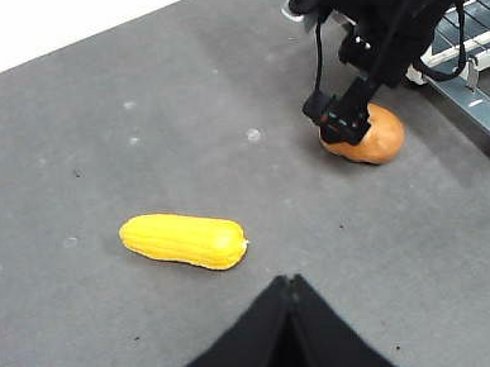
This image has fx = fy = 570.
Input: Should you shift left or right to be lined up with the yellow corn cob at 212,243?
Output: left
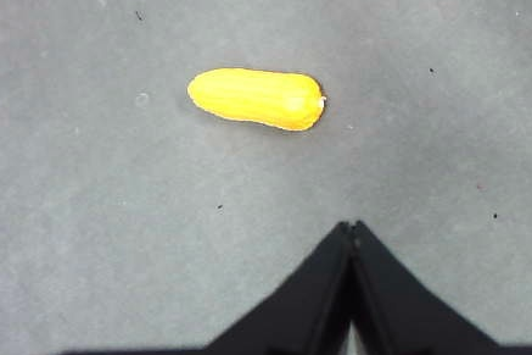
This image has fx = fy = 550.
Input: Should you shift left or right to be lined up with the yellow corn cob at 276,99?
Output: left
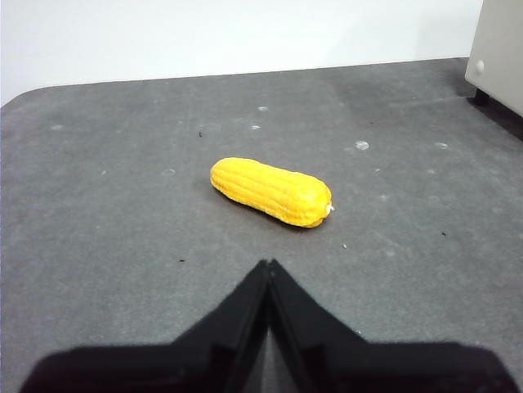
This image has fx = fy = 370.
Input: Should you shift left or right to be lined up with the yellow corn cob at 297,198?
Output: right
